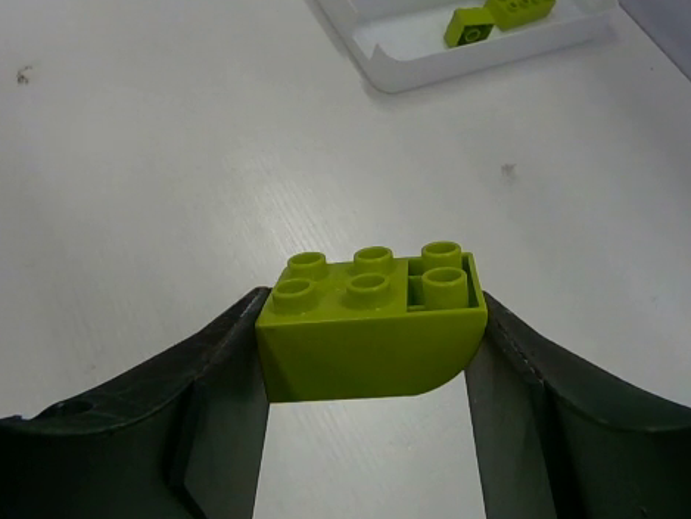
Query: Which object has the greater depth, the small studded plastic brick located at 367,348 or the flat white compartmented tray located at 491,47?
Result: the flat white compartmented tray
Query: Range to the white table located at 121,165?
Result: 15.0 in
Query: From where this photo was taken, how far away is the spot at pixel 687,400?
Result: 15.1 in
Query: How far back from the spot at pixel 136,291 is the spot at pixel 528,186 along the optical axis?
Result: 3.7 in
